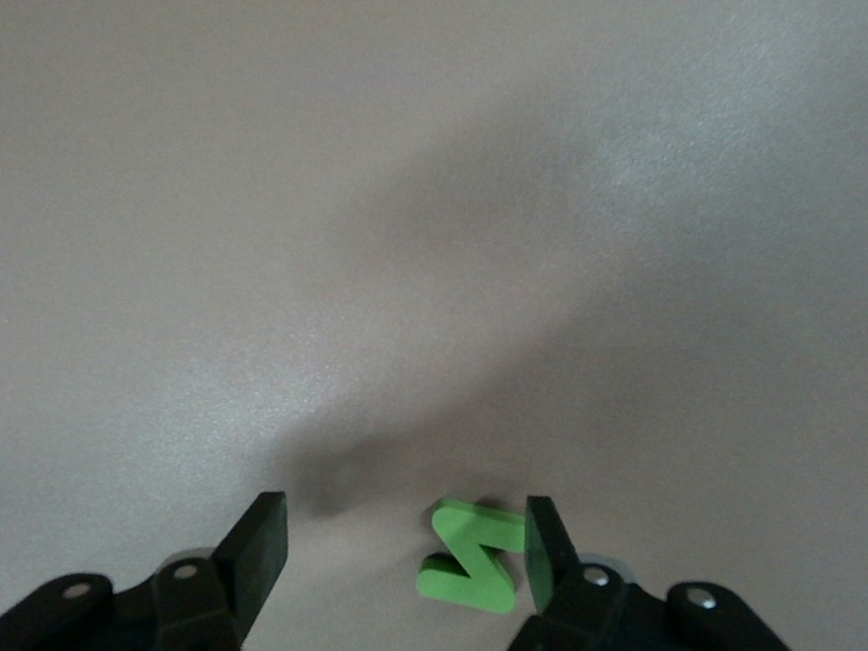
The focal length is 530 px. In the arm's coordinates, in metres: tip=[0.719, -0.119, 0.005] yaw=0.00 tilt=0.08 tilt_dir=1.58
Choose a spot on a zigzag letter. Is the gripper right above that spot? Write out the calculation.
Zigzag letter: pixel (474, 559)
Spot straight below the gripper: (406, 520)
Offset right in the image ≈ 0.021 m
Offset up in the image ≈ -0.010 m
Image right, in the arm's axes = (cos(yaw), sin(yaw)) = (cos(0.00), sin(0.00)) = (1.000, 0.000)
Image up, in the arm's axes = (-sin(yaw), cos(yaw)) = (0.000, 1.000)
Move = offset right × image right + offset up × image up = 0.021 × (1.000, 0.000) + (-0.010) × (0.000, 1.000) = (0.021, -0.010) m
New position = tip + move = (0.719, -0.119) + (0.021, -0.010) = (0.740, -0.129) m
Length of the move = √(0.021² + (-0.010)²) = 0.023 m
Lined up (within 0.02 m)? 0.023 ≥ 0.02, so no
